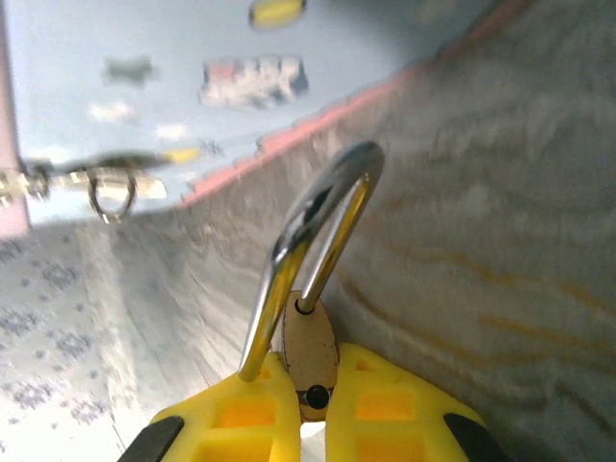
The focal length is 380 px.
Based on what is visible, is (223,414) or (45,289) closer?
(223,414)

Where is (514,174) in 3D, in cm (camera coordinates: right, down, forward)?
(3.1, -0.9, 5.7)

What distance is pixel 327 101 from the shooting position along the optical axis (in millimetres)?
80

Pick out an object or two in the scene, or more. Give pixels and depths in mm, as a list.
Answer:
- silvery shackle (318, 222): 61 mm
- brass padlock (310, 337): 89 mm
- thin silvery key (58, 181): 95 mm

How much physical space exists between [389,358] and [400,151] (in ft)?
0.152

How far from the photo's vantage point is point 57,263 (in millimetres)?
598

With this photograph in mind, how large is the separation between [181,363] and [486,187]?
21.5cm

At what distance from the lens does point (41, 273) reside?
0.586 metres

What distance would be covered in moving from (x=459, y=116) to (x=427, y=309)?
3.7cm

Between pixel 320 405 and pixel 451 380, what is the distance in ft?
0.091

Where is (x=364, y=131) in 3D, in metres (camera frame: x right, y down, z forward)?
(0.012, -0.021, 0.080)

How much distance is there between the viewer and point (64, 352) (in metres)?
0.591

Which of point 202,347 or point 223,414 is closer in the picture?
point 223,414

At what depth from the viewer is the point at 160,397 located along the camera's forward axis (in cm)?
29.2

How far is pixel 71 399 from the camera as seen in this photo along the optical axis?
1.944 feet

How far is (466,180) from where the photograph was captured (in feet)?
0.208

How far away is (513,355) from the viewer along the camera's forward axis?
0.062 metres

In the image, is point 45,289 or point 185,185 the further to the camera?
point 45,289
